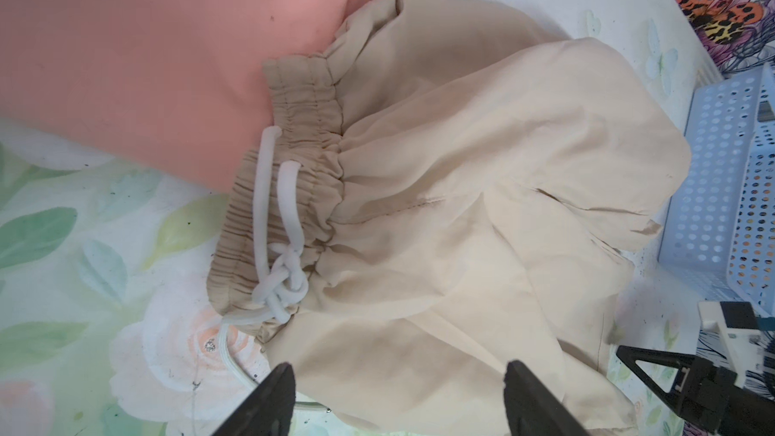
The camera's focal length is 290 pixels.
To protect a centred gripper from the apparently peach T-shirt @ 134,51, on which side should a bumper pad go, left or right? Answer: left
Would the part of the apparently peach T-shirt @ 134,51 survive a crop that discards the left half of the image? Answer: no
